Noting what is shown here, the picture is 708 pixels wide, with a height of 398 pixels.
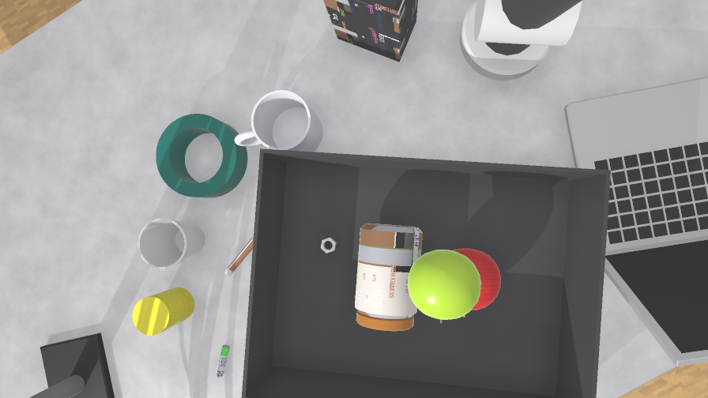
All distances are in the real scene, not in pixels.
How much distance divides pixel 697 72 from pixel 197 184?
2.248ft

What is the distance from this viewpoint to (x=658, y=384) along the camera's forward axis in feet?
4.486

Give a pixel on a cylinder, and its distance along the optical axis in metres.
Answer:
(163,310), 0.630 metres

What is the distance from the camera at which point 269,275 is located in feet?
2.118

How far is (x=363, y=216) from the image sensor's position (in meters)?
0.682

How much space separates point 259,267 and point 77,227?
1.077 ft

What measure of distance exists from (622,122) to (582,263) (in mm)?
203

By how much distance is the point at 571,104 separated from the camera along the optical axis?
649 millimetres

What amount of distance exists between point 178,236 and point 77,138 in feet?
0.714

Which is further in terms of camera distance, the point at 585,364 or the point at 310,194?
the point at 310,194

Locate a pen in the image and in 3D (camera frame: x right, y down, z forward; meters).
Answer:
(239, 257), at (-0.162, 0.084, 0.690)

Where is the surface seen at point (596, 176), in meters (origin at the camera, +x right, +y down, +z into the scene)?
(0.283, -0.026, 0.567)

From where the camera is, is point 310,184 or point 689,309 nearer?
point 689,309

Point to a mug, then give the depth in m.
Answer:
(283, 124), 0.695 m

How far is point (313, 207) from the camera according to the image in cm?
68.9

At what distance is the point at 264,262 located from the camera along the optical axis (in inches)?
24.18

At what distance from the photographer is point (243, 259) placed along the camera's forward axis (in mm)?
695

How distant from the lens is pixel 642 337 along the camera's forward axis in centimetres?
64.5

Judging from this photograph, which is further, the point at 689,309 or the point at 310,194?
the point at 310,194

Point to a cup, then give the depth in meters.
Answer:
(169,242), 0.693 meters

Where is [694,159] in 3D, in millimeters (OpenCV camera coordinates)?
(442, -51, 631)
